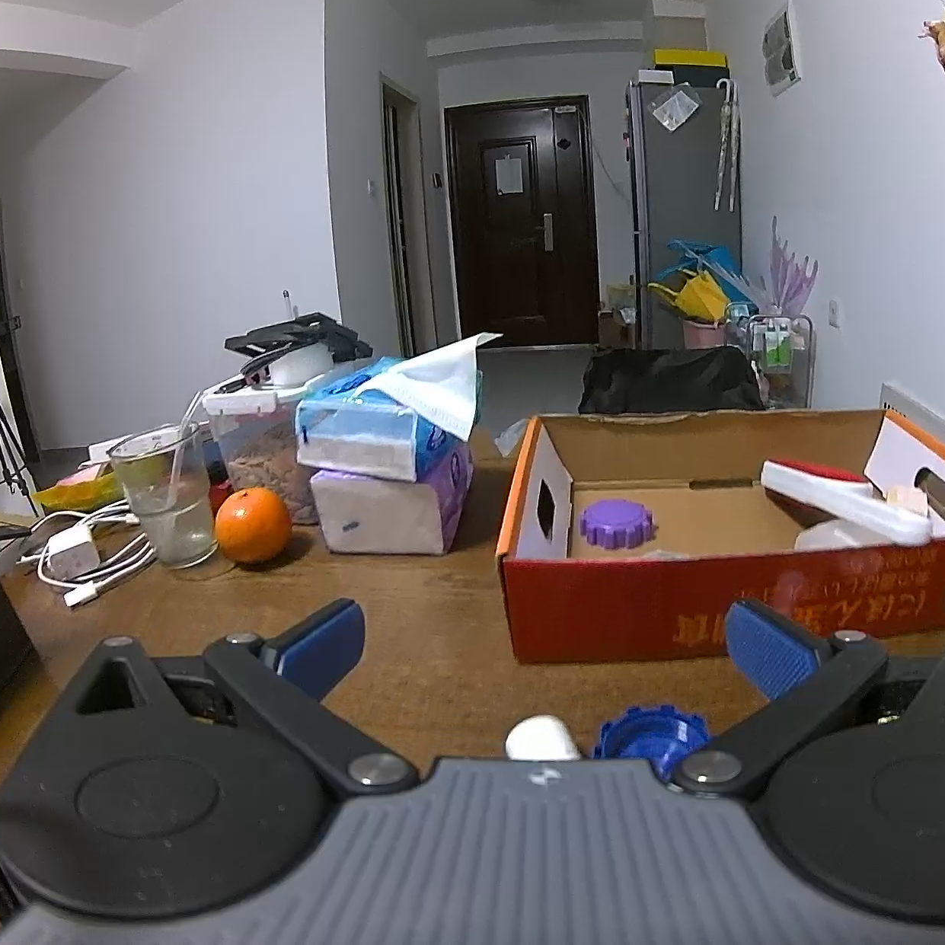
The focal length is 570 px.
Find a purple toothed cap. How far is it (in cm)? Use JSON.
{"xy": [615, 524], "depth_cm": 41.1}
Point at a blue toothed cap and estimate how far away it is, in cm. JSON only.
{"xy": [662, 733], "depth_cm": 23.8}
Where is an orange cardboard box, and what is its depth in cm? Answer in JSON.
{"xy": [581, 602], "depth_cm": 28.2}
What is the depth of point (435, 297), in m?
4.143
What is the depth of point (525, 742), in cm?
22.1
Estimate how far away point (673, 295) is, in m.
2.617
